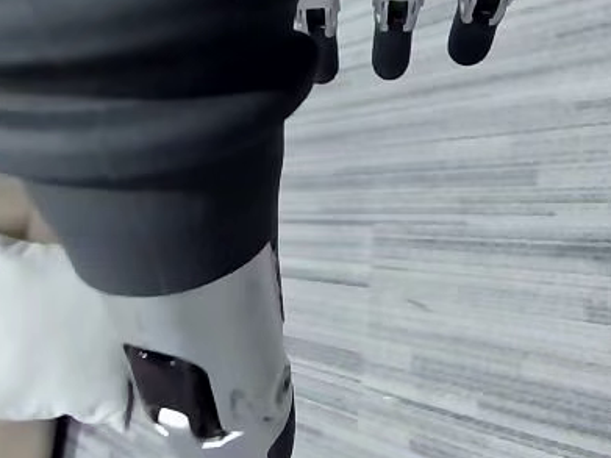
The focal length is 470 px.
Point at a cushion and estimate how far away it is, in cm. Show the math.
Pixel: (25, 343)
Edge pixels: (18, 241), (18, 419)
Size in the image = 419 - 241 = 178 px
Actual size ≈ 39.6 cm
Depth = focal length · actual size / size in the image = 470 · 39.6 / 178 = 104.6 cm
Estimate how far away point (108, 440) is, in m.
1.087
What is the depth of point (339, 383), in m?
0.764
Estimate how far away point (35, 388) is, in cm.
99.4
